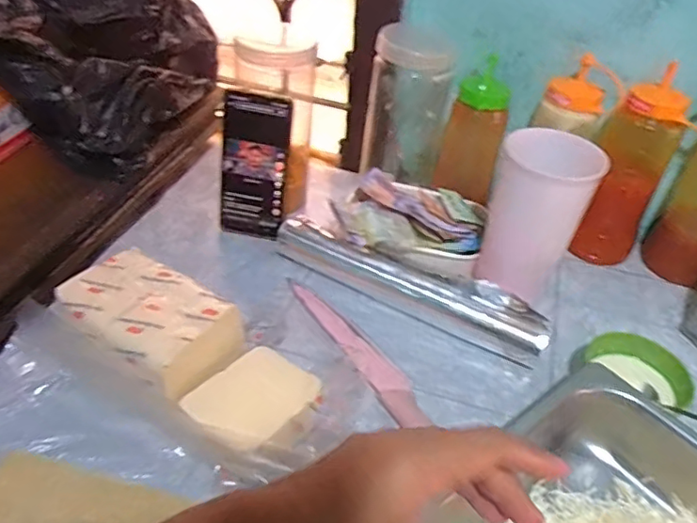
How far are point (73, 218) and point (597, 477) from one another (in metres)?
0.540

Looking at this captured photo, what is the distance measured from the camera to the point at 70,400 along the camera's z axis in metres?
0.487

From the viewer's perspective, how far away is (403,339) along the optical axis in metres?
0.600

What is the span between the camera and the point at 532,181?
1.717 ft

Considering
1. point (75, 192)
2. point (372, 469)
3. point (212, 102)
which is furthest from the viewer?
point (212, 102)

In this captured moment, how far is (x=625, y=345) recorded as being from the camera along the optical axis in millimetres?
542

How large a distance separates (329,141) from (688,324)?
21.60 inches

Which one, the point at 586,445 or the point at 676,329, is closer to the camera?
the point at 586,445

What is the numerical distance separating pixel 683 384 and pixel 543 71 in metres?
0.374

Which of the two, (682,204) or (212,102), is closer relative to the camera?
(682,204)

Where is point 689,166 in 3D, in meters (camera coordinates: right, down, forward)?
(0.397, -0.110, 0.668)

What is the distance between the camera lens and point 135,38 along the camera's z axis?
690 millimetres

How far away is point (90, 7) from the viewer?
2.126ft

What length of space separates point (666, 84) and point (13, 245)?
0.675 metres

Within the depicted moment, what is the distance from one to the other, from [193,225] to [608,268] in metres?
0.514

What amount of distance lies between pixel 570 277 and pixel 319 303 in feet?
1.004

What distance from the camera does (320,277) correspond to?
645mm

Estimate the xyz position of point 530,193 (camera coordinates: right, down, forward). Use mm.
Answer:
(169, -63, 532)

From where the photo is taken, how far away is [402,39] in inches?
27.13

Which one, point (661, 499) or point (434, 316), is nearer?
point (661, 499)

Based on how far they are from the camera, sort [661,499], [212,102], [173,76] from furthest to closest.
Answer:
[212,102], [173,76], [661,499]

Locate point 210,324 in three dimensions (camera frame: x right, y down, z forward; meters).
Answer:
(-0.115, 0.052, 0.482)

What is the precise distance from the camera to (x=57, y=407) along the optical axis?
19.05 inches
